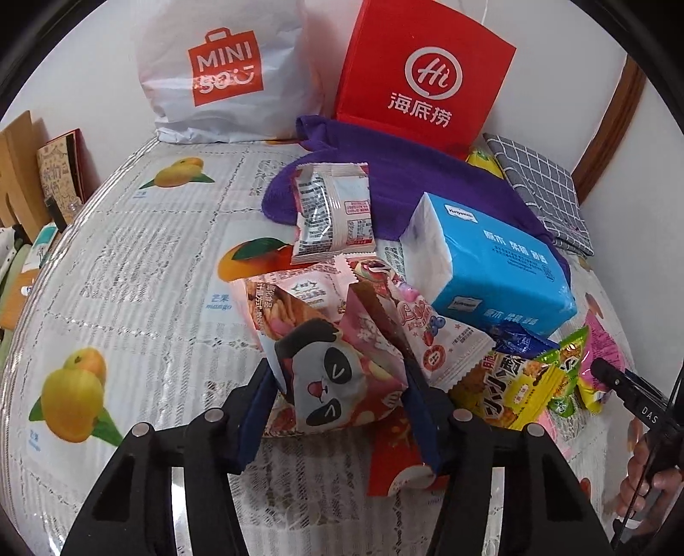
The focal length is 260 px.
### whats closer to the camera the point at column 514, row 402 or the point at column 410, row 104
the point at column 514, row 402

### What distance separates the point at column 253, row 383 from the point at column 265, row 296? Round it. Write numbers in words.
three centimetres

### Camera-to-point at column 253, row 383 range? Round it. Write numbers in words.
nine centimetres

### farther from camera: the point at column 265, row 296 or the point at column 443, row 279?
the point at column 443, row 279

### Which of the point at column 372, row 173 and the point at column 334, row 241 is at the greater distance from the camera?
the point at column 372, row 173

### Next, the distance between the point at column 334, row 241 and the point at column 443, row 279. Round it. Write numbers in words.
eight centimetres

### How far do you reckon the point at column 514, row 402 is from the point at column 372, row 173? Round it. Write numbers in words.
twenty-nine centimetres

